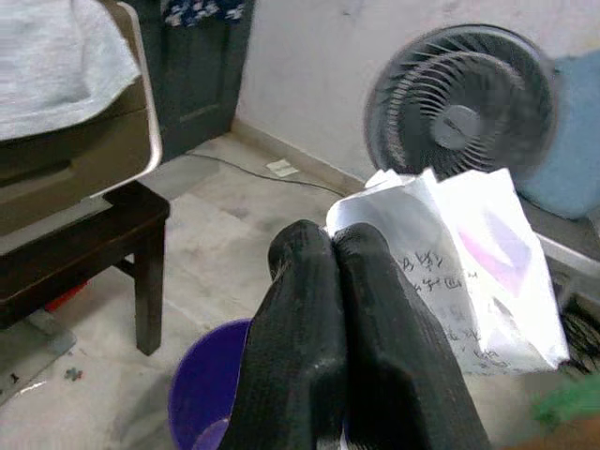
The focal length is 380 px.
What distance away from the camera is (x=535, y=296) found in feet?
0.319

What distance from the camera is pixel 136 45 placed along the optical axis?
442 mm

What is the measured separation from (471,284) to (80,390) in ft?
2.909

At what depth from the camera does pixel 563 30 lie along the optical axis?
105.1 centimetres

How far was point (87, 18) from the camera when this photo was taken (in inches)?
14.59

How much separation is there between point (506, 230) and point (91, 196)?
450mm

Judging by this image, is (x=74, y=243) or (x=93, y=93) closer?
(x=93, y=93)

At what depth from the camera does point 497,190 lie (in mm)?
105

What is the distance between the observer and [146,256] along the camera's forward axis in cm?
65.6

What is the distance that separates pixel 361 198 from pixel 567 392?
1126 millimetres

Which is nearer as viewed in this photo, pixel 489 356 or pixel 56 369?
pixel 489 356

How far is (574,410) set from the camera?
88.5 centimetres

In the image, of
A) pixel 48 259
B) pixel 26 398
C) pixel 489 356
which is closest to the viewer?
pixel 489 356

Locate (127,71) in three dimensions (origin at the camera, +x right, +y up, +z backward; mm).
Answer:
(-177, 155, -393)

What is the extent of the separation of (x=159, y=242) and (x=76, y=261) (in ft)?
0.560

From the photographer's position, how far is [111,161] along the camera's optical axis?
1.472 ft

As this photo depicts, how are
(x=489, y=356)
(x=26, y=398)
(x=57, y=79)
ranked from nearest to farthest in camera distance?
(x=489, y=356), (x=57, y=79), (x=26, y=398)

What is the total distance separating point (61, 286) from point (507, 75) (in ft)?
2.096

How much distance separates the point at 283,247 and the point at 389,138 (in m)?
0.520

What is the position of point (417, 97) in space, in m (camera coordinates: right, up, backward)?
(0.166, 0.173, -0.534)

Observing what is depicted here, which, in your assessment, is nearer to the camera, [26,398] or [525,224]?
[525,224]

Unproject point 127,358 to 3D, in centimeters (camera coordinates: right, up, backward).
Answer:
(-37.2, -29.7, -83.5)

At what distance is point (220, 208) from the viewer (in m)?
1.264
